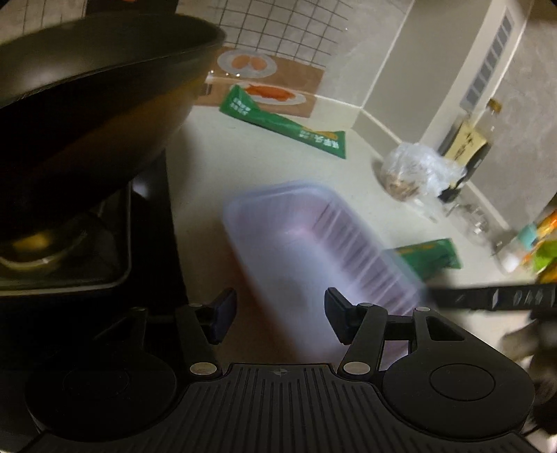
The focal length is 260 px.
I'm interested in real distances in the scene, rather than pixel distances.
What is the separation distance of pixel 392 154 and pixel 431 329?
40.3 cm

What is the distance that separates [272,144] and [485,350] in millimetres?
399

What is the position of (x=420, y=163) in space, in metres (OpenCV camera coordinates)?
(0.234, -0.109, 0.375)

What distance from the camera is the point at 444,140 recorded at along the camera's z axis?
478mm

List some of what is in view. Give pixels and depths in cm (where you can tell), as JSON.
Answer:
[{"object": "dark wok", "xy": [87, 115], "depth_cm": 6.2}, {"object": "pale counter", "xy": [257, 163], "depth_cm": 35.1}, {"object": "crumpled clear bag", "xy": [414, 171]}, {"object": "white plastic tray", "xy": [306, 251], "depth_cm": 23.9}, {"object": "black stove", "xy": [70, 251], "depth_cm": 16.2}, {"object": "wire stand", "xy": [469, 216]}]

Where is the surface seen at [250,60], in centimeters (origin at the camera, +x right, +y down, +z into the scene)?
(-5.4, -31.7, 41.0)

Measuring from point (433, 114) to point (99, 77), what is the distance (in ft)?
1.796

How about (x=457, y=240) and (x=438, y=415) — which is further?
(x=457, y=240)

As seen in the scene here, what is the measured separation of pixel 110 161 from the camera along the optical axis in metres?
0.090

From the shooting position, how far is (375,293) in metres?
0.207

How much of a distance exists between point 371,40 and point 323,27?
128 millimetres

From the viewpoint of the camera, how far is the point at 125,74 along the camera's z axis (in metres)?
0.063

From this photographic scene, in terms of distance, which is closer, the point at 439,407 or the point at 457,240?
the point at 439,407

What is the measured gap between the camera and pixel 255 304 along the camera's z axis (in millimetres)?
206

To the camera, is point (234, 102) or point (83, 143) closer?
point (83, 143)

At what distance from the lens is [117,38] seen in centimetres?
18.3

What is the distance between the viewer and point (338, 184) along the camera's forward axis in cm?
38.2

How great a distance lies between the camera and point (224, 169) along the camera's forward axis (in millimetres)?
317
